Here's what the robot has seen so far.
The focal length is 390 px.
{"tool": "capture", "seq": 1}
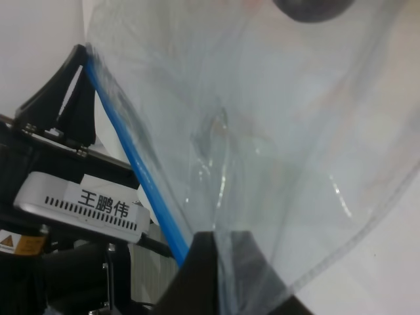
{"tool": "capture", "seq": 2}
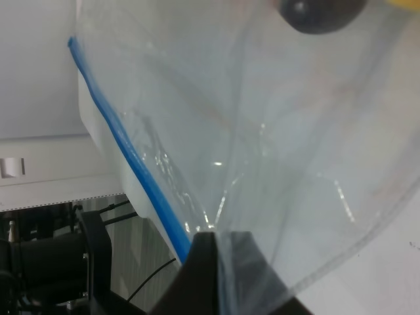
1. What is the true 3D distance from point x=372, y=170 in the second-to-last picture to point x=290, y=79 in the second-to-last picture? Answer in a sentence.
The real-world distance between point x=372, y=170 in the second-to-last picture and point x=290, y=79 in the second-to-last picture is approximately 7.9cm.
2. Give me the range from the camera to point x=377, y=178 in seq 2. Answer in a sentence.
The estimated depth of point x=377, y=178 in seq 2 from the camera is 20.0cm.
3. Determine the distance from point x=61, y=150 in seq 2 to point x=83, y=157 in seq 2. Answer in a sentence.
From point x=61, y=150 in seq 2 to point x=83, y=157 in seq 2 it is 8.8cm.
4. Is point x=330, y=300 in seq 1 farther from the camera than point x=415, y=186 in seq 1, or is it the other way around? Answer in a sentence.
Comparing point x=415, y=186 in seq 1 and point x=330, y=300 in seq 1, the more distant object is point x=330, y=300 in seq 1.
